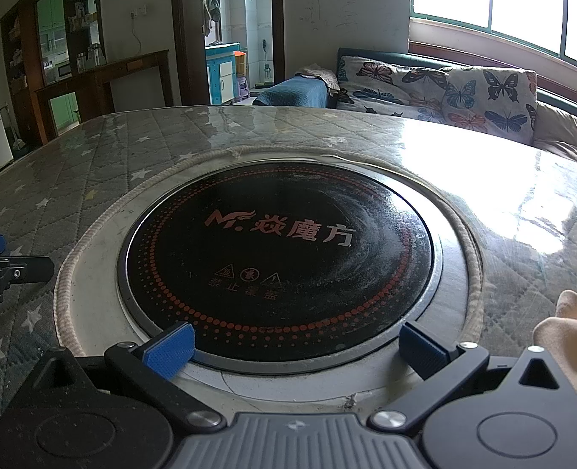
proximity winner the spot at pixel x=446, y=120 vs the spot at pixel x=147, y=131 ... The spot at pixel x=147, y=131
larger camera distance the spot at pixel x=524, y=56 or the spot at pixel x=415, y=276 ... The spot at pixel x=524, y=56
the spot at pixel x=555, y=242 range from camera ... 21.9 cm
